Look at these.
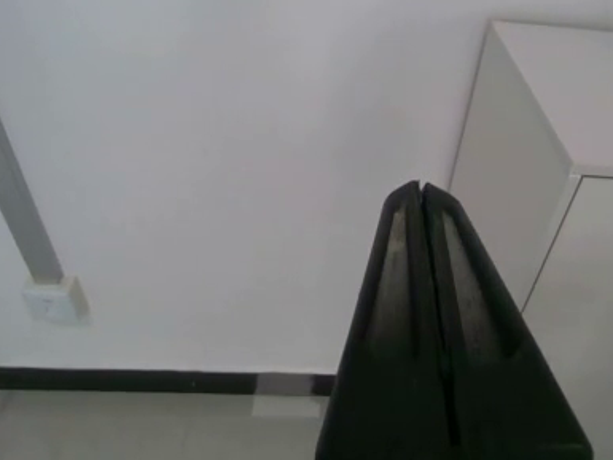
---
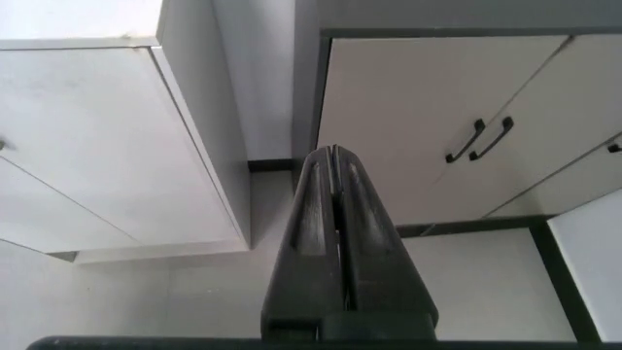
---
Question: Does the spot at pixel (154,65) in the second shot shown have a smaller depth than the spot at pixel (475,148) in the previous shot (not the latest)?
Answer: yes

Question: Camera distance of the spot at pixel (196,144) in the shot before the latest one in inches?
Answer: 21.4

